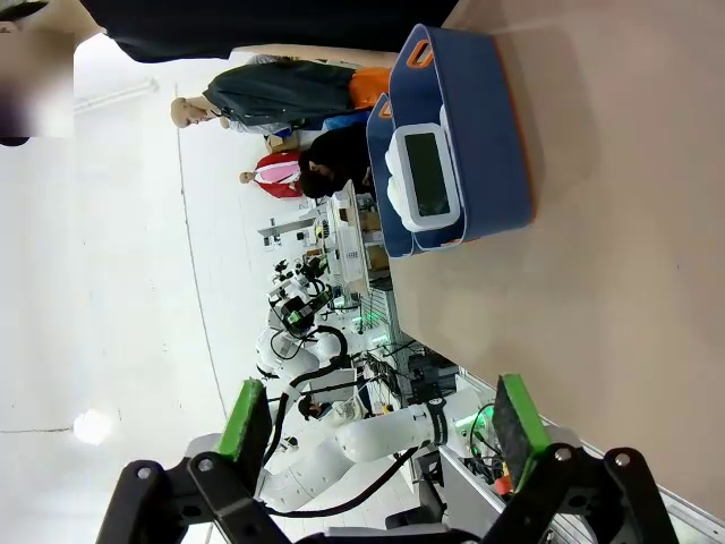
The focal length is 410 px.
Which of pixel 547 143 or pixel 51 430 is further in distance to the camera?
pixel 51 430

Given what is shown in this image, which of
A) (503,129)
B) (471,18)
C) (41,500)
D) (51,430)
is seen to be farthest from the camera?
(51,430)

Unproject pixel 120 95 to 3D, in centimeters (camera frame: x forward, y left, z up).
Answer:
(398.7, 292.2, 221.8)

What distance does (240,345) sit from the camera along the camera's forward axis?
4902mm

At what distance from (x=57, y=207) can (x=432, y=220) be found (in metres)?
5.255

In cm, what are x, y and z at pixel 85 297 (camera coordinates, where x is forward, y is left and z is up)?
(420.2, 338.3, -21.3)

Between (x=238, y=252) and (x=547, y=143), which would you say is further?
(x=238, y=252)

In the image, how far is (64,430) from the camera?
4119 millimetres

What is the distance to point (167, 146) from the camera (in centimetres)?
440.0

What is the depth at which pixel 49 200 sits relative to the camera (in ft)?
12.939

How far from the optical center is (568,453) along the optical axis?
0.096 meters

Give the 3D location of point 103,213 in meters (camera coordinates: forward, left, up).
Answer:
(4.231, 3.137, 0.802)

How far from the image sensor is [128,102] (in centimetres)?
416.9

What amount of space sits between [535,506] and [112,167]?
17.531ft

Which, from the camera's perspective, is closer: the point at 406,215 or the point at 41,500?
the point at 406,215

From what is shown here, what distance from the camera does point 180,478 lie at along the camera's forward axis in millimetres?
95

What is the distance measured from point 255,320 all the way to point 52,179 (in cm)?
321.4

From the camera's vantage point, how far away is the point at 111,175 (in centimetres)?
421.3

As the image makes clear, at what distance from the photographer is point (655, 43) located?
0.215m

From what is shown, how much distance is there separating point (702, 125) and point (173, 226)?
16.542 ft

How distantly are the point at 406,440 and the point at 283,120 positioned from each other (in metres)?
1.660

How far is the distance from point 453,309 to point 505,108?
16.59 inches

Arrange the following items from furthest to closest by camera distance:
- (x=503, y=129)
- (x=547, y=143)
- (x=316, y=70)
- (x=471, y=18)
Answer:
(x=316, y=70)
(x=471, y=18)
(x=503, y=129)
(x=547, y=143)
